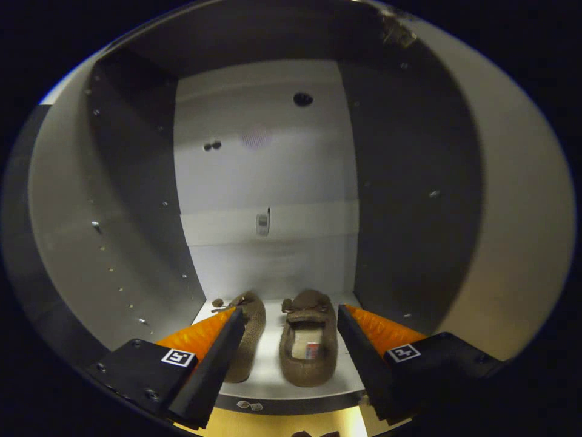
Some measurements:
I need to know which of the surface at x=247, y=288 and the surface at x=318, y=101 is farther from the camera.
surface at x=247, y=288

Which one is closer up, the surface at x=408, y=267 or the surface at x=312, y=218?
surface at x=408, y=267

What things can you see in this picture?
A pair of brown shoes, a white panel, grey side walls with small fittings, and two gripper fingers with orange parts and square markers.

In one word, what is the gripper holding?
Nothing

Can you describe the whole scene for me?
A wide-angle view looks into a cabinet-like space with a white back panel and grey sides dotted with small fittings. A pair of brown shoes sits on a white surface at the bottom. Two dark gripper fingers with orange parts and square black-and-white markers reach in from the lower edges.

